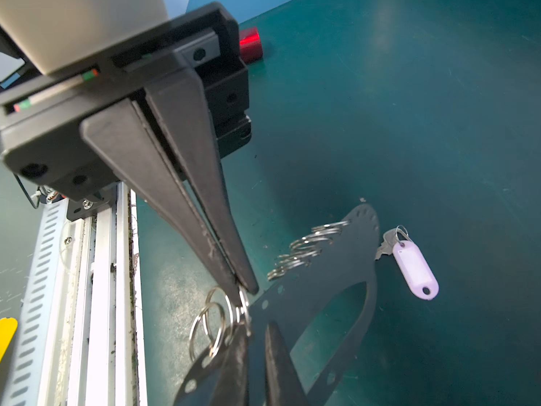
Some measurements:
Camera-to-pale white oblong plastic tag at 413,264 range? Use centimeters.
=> about 21.7 cm
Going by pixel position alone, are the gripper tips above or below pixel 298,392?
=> above
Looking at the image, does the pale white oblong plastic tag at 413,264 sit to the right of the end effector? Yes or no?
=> yes
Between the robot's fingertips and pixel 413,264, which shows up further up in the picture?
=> pixel 413,264
